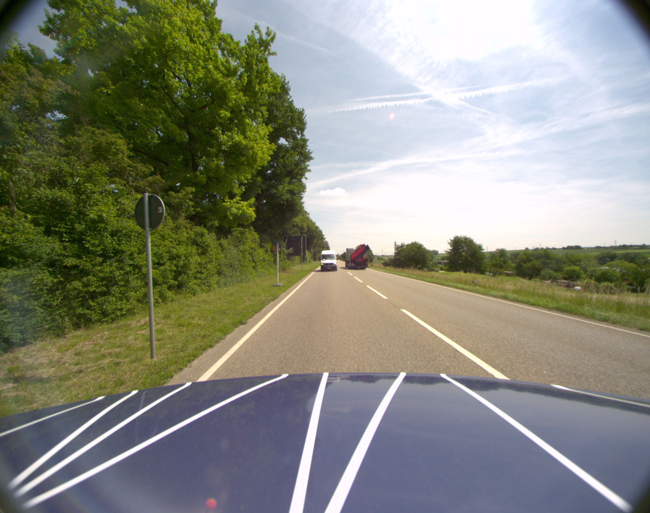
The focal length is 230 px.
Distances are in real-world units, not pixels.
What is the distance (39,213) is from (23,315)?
89.7 inches

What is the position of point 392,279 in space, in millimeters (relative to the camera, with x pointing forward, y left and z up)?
(17496, -5060, -1592)

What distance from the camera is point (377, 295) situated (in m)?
9.93

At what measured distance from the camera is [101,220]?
16.3ft

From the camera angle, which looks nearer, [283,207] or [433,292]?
[433,292]

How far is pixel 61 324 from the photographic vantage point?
4.51 m

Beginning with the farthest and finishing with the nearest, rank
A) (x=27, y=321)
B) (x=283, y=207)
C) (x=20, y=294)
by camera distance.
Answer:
(x=283, y=207) > (x=27, y=321) > (x=20, y=294)

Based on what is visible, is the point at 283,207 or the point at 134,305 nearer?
the point at 134,305

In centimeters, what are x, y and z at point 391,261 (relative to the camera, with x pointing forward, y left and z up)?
(7913, -2253, -86)

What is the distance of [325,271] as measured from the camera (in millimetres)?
27110

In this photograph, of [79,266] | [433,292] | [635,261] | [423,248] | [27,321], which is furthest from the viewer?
[635,261]

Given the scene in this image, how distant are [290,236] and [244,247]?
17608mm

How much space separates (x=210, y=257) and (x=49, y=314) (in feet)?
19.3

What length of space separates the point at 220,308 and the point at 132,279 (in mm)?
2493

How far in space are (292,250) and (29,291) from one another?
25.6 meters

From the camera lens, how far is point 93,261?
508 centimetres

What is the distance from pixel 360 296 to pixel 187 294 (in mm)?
6714

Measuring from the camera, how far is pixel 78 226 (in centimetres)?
511

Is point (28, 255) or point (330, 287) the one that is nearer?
point (28, 255)

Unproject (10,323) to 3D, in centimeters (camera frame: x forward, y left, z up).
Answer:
(373, 515, -105)

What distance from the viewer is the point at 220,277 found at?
11.3m

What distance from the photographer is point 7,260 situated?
3695mm

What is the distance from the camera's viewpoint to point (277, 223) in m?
26.1
